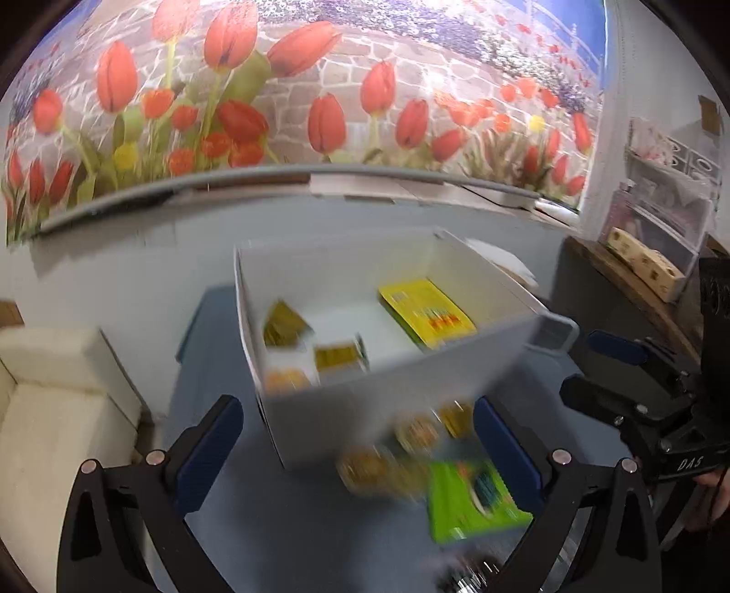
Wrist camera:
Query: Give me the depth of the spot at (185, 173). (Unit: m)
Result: 0.327 meters.
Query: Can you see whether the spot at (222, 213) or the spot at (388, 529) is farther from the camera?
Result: The spot at (222, 213).
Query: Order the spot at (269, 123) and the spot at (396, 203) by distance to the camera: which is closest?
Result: The spot at (269, 123).
